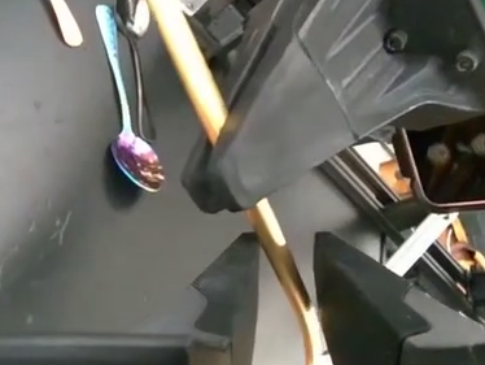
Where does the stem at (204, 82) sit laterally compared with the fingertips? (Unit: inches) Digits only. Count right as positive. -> -0.8
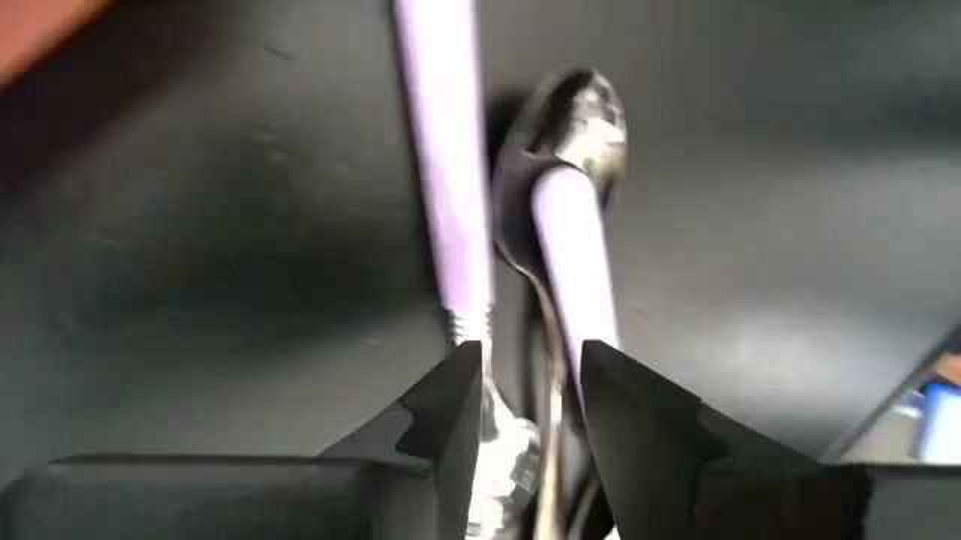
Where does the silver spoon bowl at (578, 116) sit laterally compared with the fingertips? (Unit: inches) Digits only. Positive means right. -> 0.5
